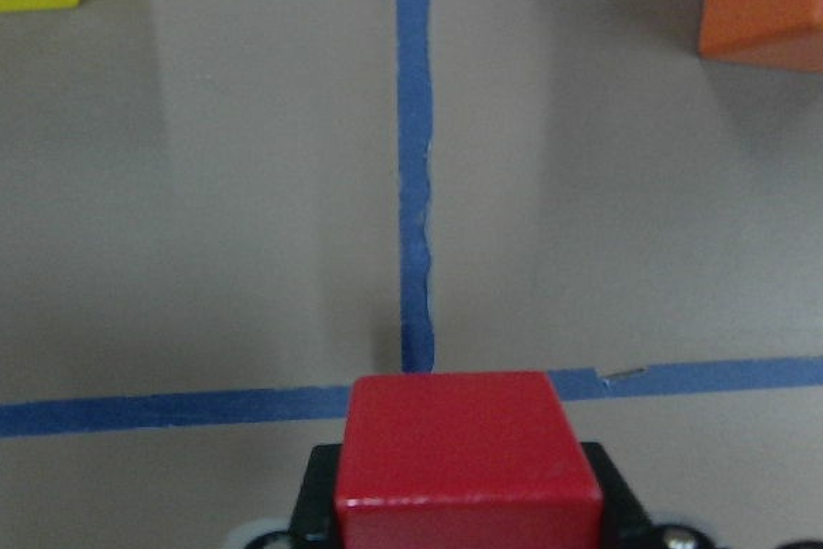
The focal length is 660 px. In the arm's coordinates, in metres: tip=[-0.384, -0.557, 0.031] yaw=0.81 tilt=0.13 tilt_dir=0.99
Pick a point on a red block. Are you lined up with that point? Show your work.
Red block: at (467, 483)
Spot straight below the gripper: (454, 479)
Offset right in the picture ≈ -0.003 m
Offset up in the picture ≈ 0.014 m
Picture right, in the arm's axes = (cos(yaw), sin(yaw)) = (cos(0.81), sin(0.81)) = (0.689, 0.724)
Picture up, in the arm's axes = (-sin(yaw), cos(yaw)) = (-0.724, 0.689)
Move = offset right × picture right + offset up × picture up = -0.003 × (0.689, 0.724) + 0.014 × (-0.724, 0.689) = (-0.012, 0.007) m
Target = tip + move = (-0.384, -0.557) + (-0.012, 0.007) = (-0.396, -0.550) m
Length of the move = √((-0.012)² + 0.007²) = 0.014 m
Lined up (within 0.02 m)? 0.014 < 0.02, so yes
